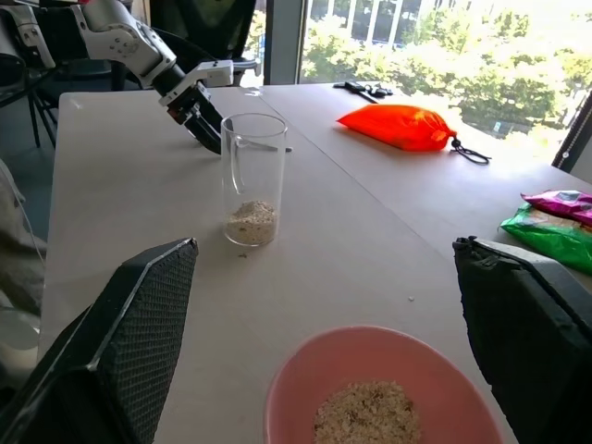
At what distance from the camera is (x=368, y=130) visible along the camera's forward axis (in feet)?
2.15

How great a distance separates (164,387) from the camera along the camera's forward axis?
0.250ft

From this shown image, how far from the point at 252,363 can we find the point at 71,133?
1.602 feet

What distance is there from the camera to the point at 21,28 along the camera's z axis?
1.281 ft

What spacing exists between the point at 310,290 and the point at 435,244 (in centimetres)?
17.2

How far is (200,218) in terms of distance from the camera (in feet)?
1.38

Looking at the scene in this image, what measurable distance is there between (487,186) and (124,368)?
0.60m

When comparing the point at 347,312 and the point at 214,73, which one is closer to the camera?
the point at 347,312

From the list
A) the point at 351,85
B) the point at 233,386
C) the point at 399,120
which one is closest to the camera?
the point at 233,386

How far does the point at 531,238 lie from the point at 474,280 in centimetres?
40.4

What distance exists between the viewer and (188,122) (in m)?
0.50

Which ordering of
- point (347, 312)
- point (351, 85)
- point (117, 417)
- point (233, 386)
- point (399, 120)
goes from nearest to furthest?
point (117, 417)
point (233, 386)
point (347, 312)
point (399, 120)
point (351, 85)

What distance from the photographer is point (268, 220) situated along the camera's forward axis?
0.39 meters

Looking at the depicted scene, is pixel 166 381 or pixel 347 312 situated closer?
pixel 166 381

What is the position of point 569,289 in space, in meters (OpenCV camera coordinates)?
(0.050, 0.010, 0.067)

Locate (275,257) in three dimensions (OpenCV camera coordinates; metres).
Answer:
(-0.019, 0.025, 0.382)

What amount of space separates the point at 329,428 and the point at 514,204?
42.9 centimetres

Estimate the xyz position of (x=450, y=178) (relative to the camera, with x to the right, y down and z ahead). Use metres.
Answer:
(0.241, -0.087, 0.566)

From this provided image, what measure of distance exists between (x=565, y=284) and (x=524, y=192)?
56.7 cm

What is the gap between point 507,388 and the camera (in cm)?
7.5

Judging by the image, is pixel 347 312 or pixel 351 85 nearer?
pixel 347 312

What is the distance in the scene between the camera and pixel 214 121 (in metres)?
0.53

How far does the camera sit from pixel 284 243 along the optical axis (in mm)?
400
